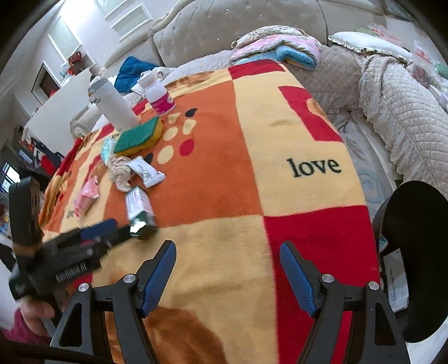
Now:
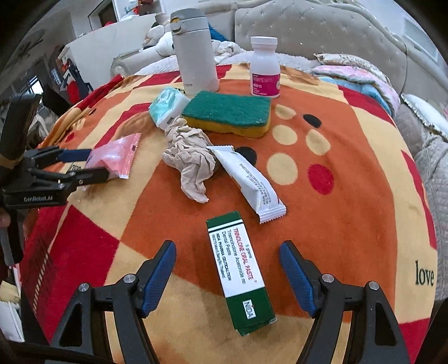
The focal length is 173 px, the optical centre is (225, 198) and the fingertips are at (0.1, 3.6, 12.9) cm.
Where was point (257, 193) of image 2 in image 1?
[143, 175]
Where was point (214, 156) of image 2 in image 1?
[128, 166]
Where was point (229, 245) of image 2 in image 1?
[131, 200]
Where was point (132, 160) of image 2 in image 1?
[98, 189]
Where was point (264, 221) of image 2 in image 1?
[149, 185]
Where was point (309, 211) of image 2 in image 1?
[176, 169]
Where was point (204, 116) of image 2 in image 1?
[124, 148]
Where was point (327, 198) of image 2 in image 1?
[188, 156]
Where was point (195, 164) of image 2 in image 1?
[120, 174]
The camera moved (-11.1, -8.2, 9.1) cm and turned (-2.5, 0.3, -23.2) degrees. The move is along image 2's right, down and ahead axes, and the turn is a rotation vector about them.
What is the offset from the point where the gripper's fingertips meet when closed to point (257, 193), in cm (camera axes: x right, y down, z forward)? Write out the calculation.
In image 1: (143, 175)
Lens distortion: too large to triangulate
Estimated depth ≈ 12.2 cm
Right of the camera = (x − centre x) × depth ÷ focal length = (257 − 225) × 12.2 ÷ 173 = 2.3 cm
Down from the camera = (y − centre y) × depth ÷ focal length = (193 − 198) × 12.2 ÷ 173 = -0.4 cm
Offset = (right, down, depth) − fingertips = (2.3, -0.4, 12.2) − (0.1, 3.6, 12.9) = (2.2, -4.0, -0.7) cm
If I closed now, would that point be between the fingertips? no
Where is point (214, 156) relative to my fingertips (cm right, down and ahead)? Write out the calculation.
In image 1: (128, 166)
Lens distortion: too large to triangulate
Estimated depth ≈ 15.0 cm
Right of the camera ≈ -1.0 cm
Down from the camera ≈ -3.8 cm
Offset = (right, down, depth) − fingertips = (-1.0, -3.8, 15.0) − (0.1, 3.6, 12.9) = (-1.1, -7.4, 2.1) cm
If I closed now, would that point be between the fingertips? no
